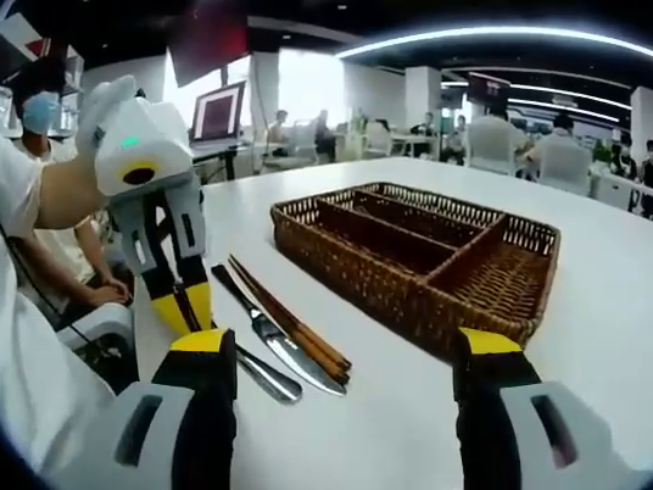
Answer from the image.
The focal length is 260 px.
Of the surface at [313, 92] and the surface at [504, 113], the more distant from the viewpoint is the surface at [313, 92].
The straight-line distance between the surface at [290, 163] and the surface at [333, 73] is 2.9 m.
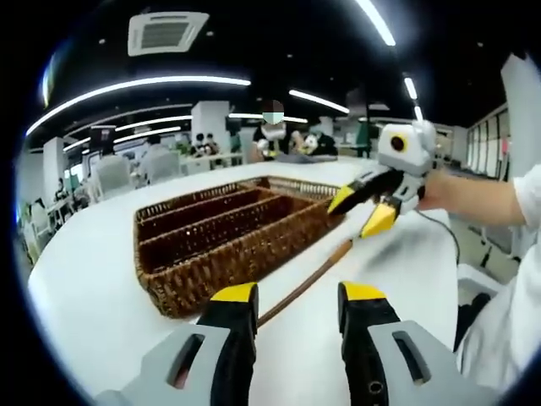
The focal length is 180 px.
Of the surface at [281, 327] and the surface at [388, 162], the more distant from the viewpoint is the surface at [388, 162].
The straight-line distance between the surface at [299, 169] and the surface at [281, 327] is 0.8 m.
